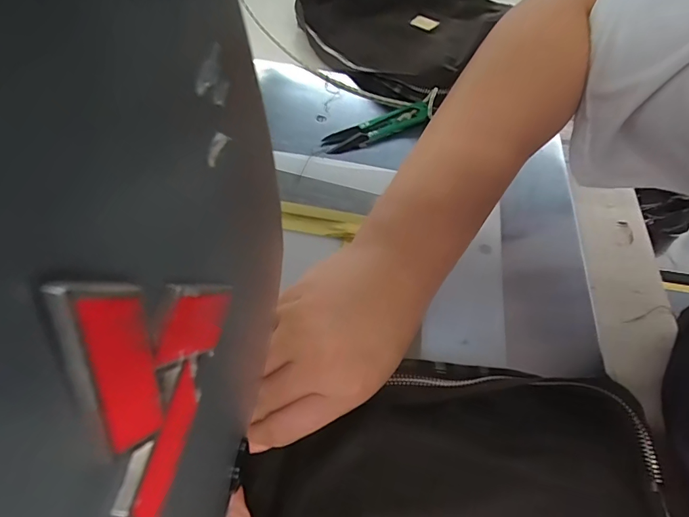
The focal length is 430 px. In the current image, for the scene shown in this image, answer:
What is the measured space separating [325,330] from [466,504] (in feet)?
0.414

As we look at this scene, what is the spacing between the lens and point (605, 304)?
0.329 m

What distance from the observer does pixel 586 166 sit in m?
0.305

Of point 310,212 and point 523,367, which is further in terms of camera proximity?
point 523,367

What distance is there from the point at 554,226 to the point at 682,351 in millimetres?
182

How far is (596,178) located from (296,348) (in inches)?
10.03

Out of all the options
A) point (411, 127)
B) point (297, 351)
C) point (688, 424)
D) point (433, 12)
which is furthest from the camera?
point (433, 12)

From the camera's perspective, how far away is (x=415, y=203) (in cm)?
24.6

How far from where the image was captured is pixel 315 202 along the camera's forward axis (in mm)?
343

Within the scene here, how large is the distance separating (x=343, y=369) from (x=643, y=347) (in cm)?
24.1

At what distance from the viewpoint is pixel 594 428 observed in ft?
0.828

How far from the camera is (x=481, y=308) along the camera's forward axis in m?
0.302

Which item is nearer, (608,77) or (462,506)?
(462,506)

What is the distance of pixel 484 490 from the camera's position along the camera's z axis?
23.8cm

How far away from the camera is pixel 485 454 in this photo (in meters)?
0.248

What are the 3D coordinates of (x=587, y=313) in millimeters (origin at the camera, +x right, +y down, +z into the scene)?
(226, 51, 404)

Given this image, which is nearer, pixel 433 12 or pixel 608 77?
pixel 608 77

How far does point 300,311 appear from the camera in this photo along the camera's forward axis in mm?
214

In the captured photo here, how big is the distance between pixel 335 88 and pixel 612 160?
0.814 ft

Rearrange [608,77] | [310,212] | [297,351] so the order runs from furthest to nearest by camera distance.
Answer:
[310,212] > [608,77] > [297,351]

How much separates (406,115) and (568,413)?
10.76 inches

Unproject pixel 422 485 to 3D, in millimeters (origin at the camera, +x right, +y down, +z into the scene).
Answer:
(42, 124, 237)

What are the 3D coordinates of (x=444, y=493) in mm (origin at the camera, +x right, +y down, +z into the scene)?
(54, 128, 236)
